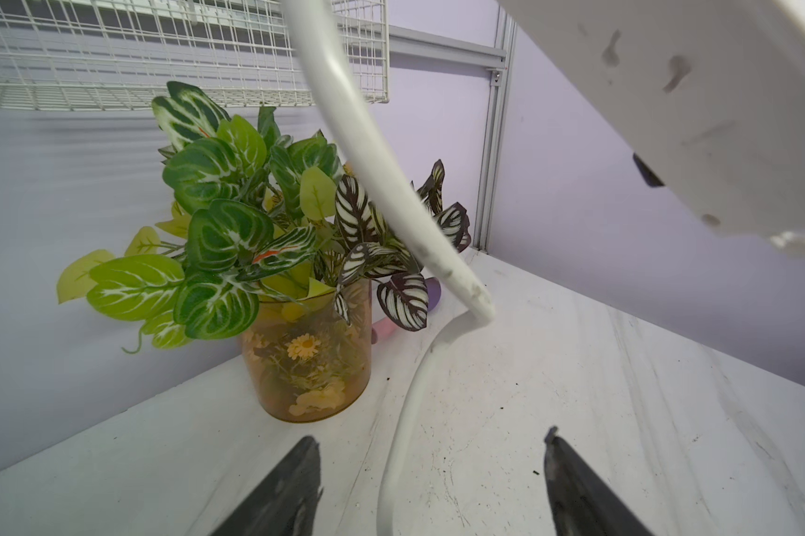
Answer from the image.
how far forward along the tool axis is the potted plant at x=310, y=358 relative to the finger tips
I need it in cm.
19.3 cm.

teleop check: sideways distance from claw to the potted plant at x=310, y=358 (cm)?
Left by 12.9 cm.

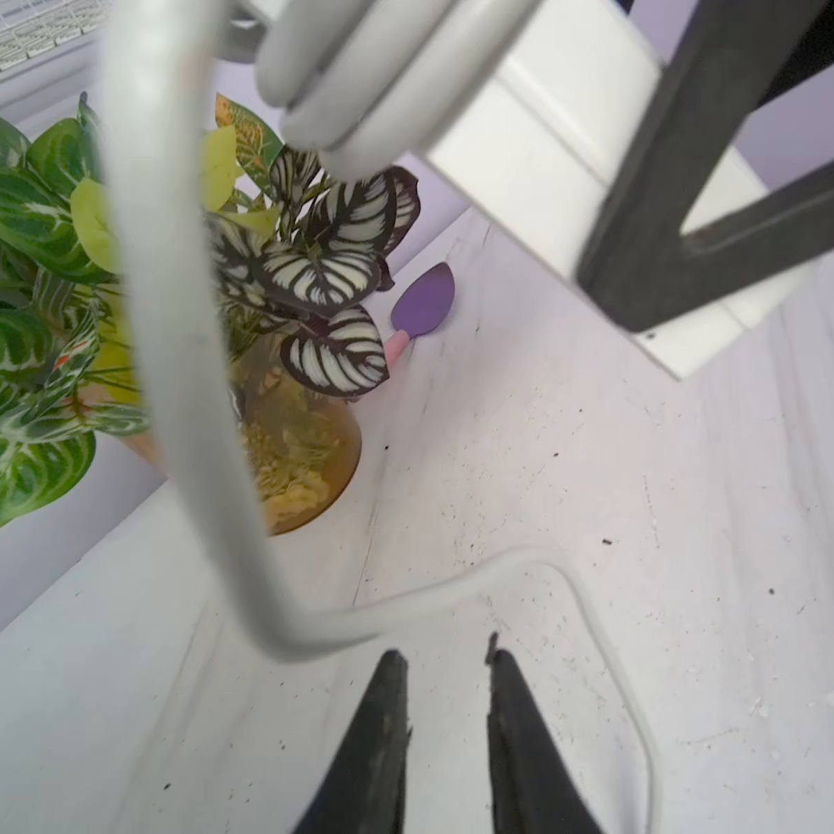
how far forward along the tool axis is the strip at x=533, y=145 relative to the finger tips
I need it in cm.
1.5 cm.

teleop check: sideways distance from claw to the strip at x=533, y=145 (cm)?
Right by 1.2 cm.

